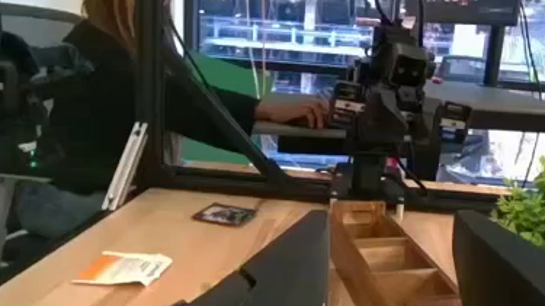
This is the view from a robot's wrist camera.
What distance is point x=478, y=206 from the camera at? Report lengths in cm. Answer in JSON.

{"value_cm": 74}

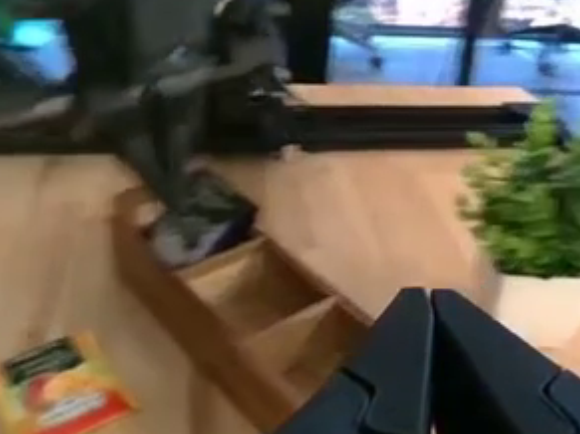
What distance is point x=579, y=60 from the camera at? Report lengths in cm. Answer in JSON.

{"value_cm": 358}

